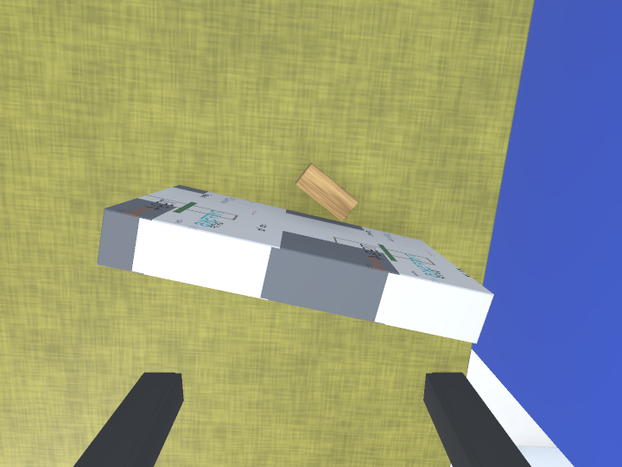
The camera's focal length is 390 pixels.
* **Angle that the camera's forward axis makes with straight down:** 13°
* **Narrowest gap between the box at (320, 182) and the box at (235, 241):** 0.004 meters
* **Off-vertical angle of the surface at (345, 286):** 90°
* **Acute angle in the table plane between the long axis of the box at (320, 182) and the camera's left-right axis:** 39°
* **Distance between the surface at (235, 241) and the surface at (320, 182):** 0.148 meters
